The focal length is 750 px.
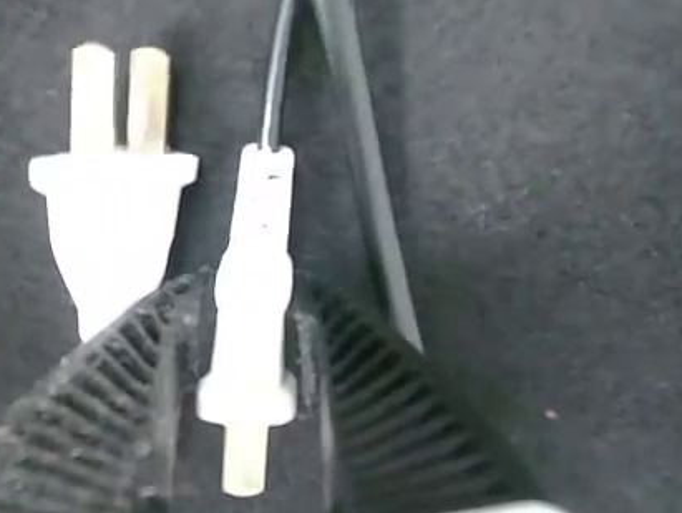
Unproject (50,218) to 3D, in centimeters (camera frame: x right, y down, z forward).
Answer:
(-4.3, -0.6, 11.0)

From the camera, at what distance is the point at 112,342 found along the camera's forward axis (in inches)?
4.24

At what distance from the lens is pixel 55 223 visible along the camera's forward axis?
0.360 ft

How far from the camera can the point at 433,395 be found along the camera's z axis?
3.98 inches

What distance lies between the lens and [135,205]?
0.11 m

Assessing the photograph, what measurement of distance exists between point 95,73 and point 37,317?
0.152 ft

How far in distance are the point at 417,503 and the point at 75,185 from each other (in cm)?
6.2

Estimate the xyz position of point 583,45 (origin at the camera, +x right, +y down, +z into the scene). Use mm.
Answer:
(35, -30, 109)

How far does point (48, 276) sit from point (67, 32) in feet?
0.13

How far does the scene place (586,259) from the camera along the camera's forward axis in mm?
124

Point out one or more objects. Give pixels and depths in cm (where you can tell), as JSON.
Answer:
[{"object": "slim white plug", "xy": [253, 283], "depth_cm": 11.1}, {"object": "black cable", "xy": [349, 77]}]

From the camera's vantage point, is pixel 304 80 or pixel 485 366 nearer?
pixel 304 80

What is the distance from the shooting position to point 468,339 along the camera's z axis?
130 millimetres

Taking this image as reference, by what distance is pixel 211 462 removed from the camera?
0.454 ft

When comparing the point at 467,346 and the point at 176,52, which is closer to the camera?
the point at 176,52

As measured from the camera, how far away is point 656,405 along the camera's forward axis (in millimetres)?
136

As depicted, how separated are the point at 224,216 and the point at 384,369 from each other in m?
0.04
